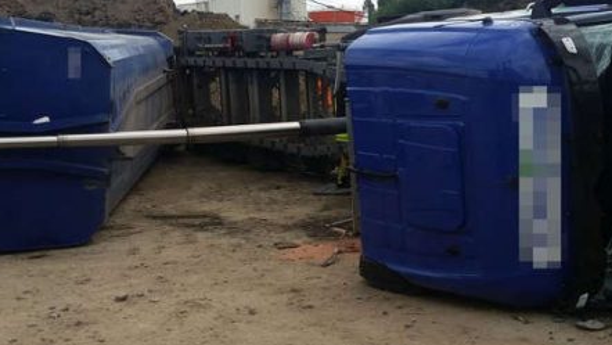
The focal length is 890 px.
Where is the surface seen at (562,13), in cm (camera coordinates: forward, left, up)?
(531, -155, 96)

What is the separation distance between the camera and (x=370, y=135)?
5.44 m

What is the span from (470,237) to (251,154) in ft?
21.3

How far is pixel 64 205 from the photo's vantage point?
699cm

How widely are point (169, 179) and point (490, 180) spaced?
637 cm

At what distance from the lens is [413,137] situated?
510 cm

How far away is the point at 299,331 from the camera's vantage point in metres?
4.92

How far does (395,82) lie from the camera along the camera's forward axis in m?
5.20

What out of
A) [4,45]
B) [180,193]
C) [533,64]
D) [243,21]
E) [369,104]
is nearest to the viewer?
[533,64]

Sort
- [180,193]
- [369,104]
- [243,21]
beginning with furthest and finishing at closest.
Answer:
[243,21]
[180,193]
[369,104]

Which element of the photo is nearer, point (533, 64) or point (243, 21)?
point (533, 64)

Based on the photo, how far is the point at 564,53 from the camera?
4523 mm

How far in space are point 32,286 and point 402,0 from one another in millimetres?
24593

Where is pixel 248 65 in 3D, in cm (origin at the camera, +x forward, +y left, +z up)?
(1066, 68, 127)

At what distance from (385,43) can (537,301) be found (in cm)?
175

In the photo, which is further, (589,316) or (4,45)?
(4,45)

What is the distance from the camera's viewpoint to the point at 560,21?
4813 mm

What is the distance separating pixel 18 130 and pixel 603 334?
14.5 ft

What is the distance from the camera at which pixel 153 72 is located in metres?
10.7

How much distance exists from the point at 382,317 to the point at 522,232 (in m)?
0.96

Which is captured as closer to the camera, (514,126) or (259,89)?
(514,126)

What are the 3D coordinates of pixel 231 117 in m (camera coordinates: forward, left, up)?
(11.46, 0.94, 0.71)

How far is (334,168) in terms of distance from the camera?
372 inches
